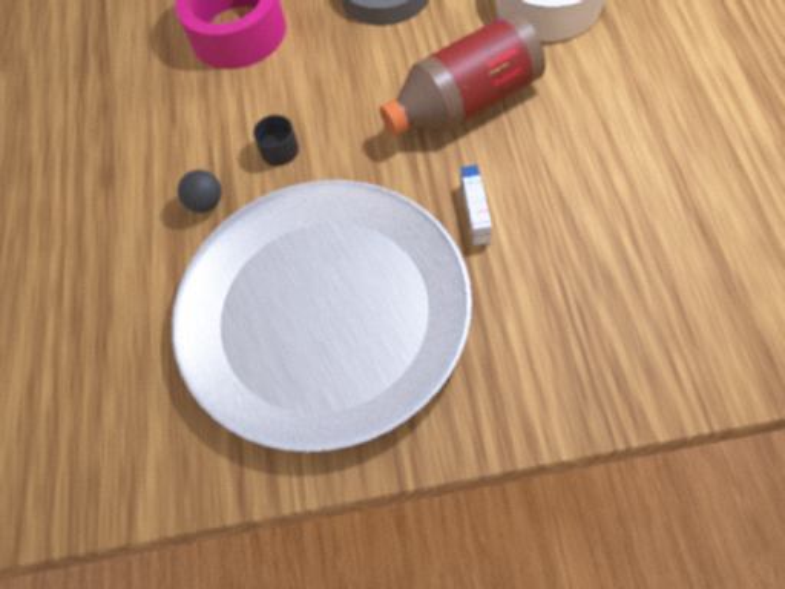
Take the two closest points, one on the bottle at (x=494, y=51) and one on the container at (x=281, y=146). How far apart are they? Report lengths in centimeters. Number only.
8.2
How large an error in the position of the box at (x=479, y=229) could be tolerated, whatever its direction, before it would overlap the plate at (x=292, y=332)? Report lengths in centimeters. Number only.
1.9
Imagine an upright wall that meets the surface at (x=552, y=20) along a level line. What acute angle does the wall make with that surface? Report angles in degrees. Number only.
8
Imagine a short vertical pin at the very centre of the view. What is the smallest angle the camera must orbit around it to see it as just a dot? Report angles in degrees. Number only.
28
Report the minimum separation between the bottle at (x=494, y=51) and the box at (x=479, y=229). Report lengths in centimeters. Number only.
4.7
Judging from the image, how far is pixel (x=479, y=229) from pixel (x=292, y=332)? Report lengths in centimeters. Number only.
18.0
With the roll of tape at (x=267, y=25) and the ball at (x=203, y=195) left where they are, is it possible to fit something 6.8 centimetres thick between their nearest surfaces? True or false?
true
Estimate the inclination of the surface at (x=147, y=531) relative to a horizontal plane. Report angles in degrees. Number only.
1
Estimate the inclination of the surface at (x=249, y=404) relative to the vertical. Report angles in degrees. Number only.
70
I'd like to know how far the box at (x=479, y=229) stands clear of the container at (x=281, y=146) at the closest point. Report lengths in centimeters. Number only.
16.1
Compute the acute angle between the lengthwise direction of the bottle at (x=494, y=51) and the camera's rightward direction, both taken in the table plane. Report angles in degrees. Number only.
32
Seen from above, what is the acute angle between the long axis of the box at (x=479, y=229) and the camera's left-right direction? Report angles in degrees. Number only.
83
